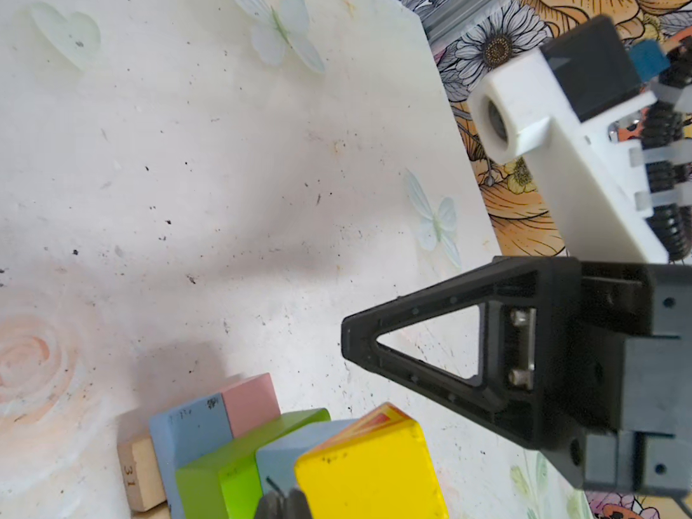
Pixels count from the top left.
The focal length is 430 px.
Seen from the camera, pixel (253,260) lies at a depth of 0.256m.
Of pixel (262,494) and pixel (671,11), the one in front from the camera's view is pixel (262,494).
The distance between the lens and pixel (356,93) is 0.423m.
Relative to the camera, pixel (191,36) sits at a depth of 0.272m.
